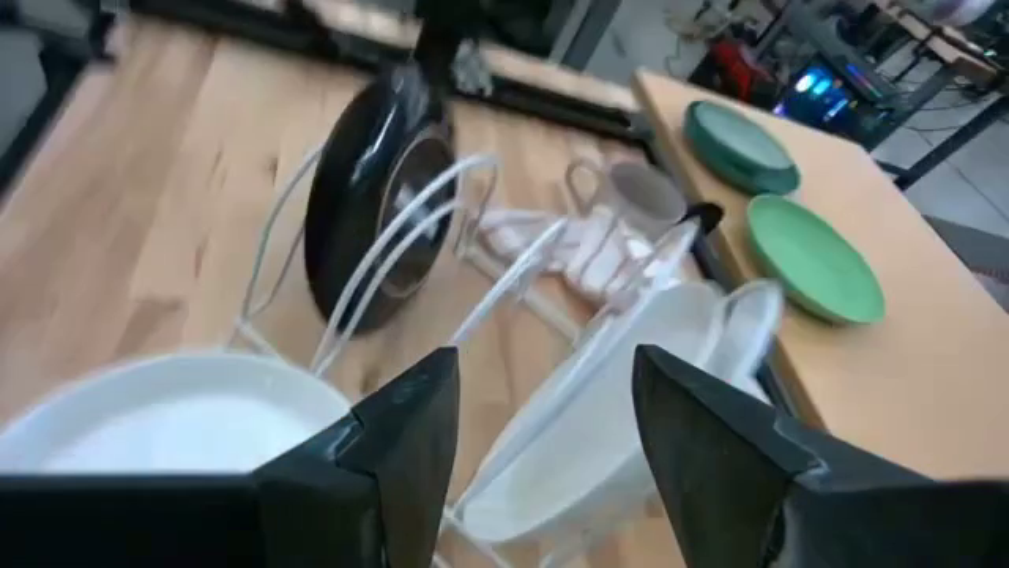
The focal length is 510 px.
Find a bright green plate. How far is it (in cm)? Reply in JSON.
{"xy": [807, 254], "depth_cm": 79.8}
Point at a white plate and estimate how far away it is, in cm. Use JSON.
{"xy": [191, 412], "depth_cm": 34.5}
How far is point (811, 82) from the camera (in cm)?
233.2
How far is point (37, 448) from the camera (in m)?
0.29
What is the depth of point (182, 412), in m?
0.34
